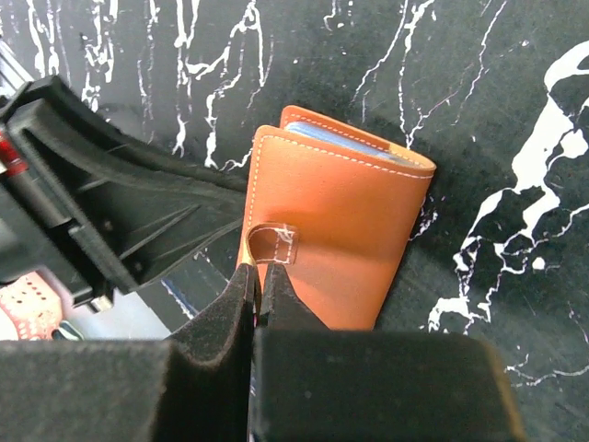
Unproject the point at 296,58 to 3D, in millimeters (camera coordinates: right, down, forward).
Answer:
(1, -78, 192)

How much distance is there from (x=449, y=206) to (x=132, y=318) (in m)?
0.400

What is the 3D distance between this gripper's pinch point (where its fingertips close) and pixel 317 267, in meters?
0.038

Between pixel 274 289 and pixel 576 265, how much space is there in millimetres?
106

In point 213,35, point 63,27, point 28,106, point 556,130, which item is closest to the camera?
point 556,130

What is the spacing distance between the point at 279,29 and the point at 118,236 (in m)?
0.128

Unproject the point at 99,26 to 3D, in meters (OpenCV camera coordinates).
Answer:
(-0.154, -0.154, 0.311)

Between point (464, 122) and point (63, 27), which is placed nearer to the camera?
point (464, 122)

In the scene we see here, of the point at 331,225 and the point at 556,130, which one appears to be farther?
the point at 331,225

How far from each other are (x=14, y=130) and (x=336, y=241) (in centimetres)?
13.4

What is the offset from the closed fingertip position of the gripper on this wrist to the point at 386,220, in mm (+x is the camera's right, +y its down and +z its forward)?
(49, -19, 15)

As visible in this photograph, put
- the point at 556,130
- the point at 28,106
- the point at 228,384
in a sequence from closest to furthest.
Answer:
the point at 228,384 < the point at 556,130 < the point at 28,106

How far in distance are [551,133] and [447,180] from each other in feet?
0.127

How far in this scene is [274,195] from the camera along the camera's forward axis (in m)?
0.169

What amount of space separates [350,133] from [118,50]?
222mm

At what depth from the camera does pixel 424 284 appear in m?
0.181

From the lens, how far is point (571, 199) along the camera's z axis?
0.134m

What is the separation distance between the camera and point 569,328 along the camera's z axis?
0.146 m

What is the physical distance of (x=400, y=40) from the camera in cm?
15.7

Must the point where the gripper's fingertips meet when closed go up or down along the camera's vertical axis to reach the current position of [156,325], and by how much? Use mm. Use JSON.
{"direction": "down", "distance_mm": 89}

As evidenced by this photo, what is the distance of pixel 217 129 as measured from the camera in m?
0.248

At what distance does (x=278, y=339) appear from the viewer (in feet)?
0.110

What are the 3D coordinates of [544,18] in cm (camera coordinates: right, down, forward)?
(7.7, -6.3, 12.5)

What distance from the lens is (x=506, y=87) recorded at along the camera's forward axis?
13.8cm

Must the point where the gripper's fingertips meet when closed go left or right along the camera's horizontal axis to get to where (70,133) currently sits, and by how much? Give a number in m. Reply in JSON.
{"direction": "left", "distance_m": 0.082}

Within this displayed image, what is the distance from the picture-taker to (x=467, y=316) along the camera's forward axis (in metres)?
0.171

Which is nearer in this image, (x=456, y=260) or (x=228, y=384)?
(x=228, y=384)
